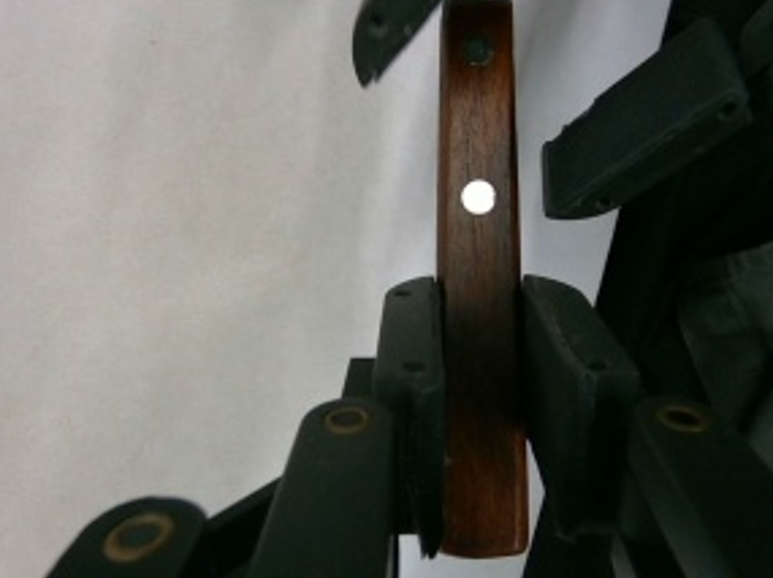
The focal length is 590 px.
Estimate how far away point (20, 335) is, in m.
0.14
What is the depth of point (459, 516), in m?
0.09
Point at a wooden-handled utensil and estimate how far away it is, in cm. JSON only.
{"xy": [481, 297], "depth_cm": 8.9}
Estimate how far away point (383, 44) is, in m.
0.09
